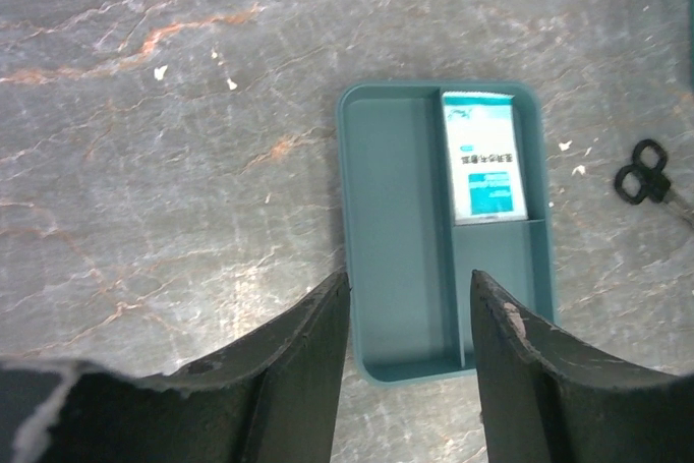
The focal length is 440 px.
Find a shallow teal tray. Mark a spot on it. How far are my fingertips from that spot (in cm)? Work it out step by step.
Where the fingertips would meet: at (408, 280), depth: about 14.9 cm
Shallow teal tray: at (414, 254), depth: about 34.1 cm
Ahead = object depth - fingertip depth = 34.1 - 14.9 = 19.2 cm
Right of the fingertips: about 0.2 cm
Down from the fingertips: about 0.4 cm
Distance = sqrt(ahead^2 + right^2 + down^2) = sqrt(19.2^2 + 0.2^2 + 0.4^2) = 19.2 cm
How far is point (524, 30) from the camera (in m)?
0.368
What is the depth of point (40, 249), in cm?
28.5
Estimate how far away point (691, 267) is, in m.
0.399
